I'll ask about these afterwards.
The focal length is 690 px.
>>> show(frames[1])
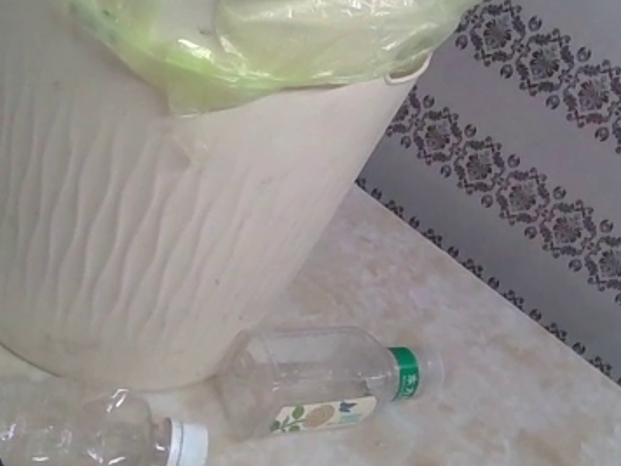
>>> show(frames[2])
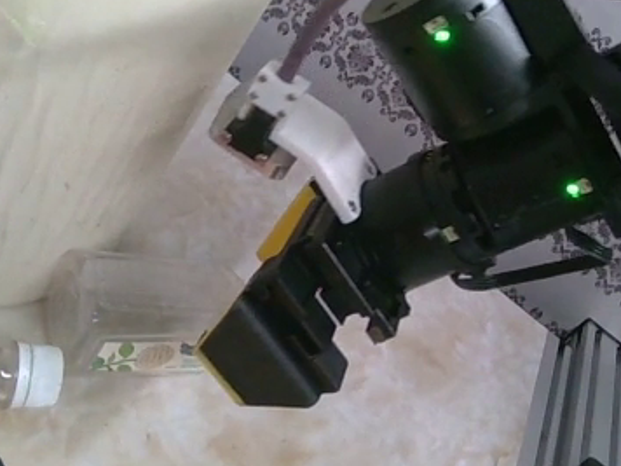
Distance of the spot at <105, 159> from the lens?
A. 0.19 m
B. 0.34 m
B.
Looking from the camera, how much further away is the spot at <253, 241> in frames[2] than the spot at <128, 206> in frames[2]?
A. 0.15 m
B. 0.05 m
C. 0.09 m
A.
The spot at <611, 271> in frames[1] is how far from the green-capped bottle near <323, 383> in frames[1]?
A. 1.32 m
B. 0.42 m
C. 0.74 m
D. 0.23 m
B.
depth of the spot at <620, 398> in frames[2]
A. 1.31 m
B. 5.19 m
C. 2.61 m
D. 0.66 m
D.
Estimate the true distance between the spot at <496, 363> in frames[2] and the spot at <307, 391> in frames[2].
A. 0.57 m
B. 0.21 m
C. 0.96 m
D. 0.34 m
D.
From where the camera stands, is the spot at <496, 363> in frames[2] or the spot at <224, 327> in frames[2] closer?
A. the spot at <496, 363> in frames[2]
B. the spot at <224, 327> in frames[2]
B.
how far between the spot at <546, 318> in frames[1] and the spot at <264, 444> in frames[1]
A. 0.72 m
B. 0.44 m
B.
